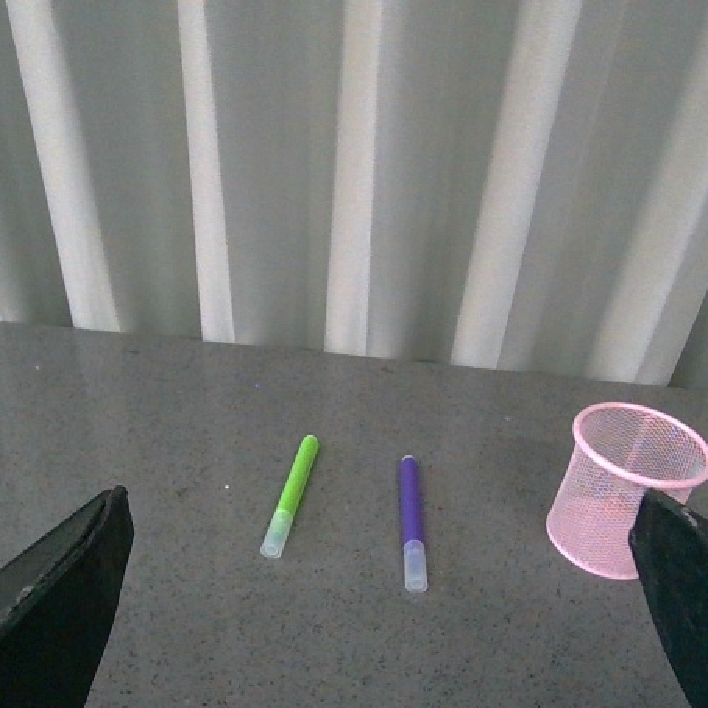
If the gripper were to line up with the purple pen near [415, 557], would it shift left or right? Right.
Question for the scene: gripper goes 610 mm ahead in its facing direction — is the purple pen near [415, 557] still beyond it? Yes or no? No.
